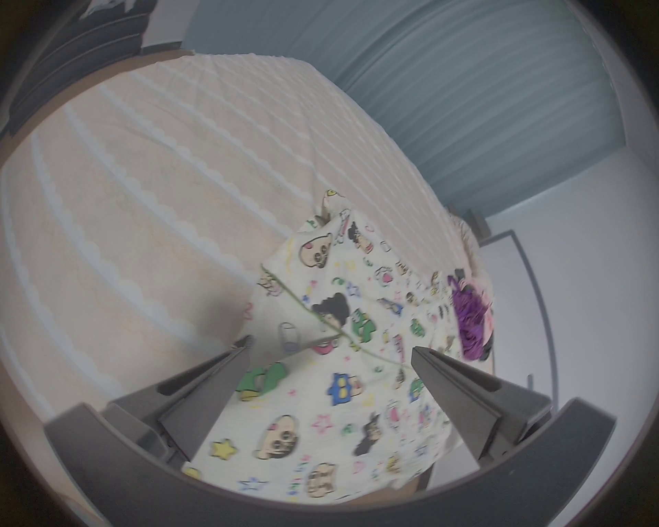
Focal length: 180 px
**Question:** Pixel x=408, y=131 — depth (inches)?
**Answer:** Roughly 42.0 inches from the viewpoint.

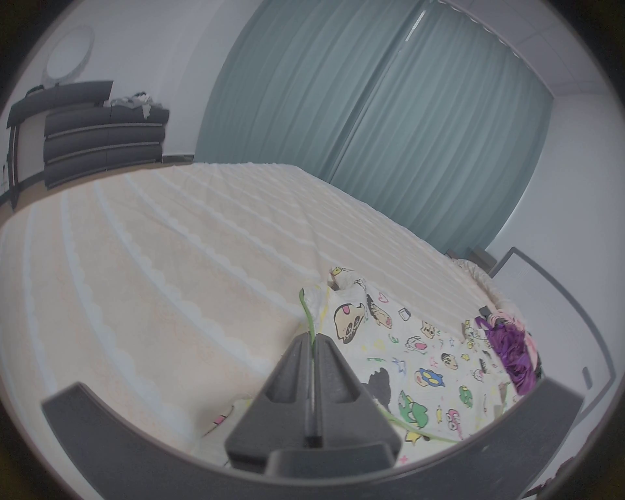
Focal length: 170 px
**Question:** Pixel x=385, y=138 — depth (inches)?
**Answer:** Roughly 44.6 inches from the viewpoint.

